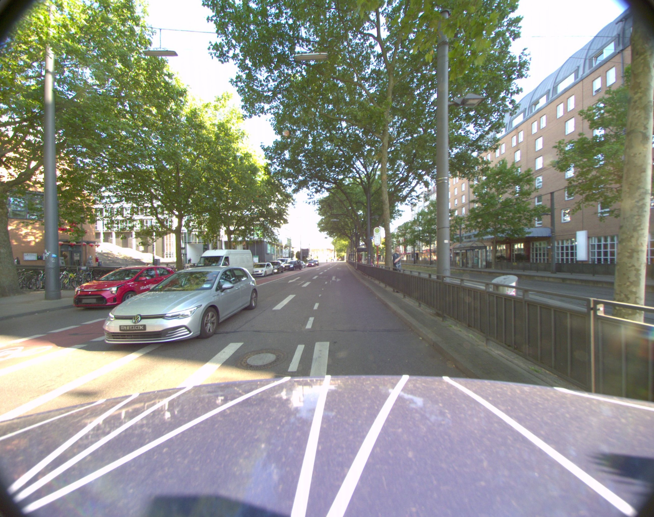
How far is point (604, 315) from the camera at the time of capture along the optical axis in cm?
664

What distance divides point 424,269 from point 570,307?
25.3m

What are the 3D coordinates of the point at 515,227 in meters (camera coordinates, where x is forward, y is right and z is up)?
(22.39, 18.24, 3.30)

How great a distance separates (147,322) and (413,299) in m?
6.26

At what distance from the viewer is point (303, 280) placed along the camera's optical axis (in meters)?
18.7

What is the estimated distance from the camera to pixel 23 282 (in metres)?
12.4

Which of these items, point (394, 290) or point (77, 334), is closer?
point (77, 334)

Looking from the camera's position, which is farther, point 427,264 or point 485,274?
point 427,264

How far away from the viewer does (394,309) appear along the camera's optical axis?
6.84 metres

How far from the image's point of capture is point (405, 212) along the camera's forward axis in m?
43.4

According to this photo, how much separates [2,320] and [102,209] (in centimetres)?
1621

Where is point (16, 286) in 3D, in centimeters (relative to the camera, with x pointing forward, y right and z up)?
(1073, -1458, -120)

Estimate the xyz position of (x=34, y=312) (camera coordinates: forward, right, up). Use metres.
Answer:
(7.89, -10.08, -1.76)

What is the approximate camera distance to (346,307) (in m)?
7.85

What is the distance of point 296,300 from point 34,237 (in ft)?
126

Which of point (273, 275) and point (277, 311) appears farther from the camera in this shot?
point (273, 275)

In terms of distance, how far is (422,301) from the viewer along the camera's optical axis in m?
6.01

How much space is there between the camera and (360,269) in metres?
22.6

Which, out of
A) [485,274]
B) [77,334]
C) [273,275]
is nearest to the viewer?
[77,334]

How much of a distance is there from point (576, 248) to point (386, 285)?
108 feet

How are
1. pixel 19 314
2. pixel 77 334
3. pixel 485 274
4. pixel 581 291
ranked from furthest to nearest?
pixel 485 274 → pixel 581 291 → pixel 19 314 → pixel 77 334

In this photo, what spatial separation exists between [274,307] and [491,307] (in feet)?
22.0

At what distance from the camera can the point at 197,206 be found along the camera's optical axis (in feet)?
61.9
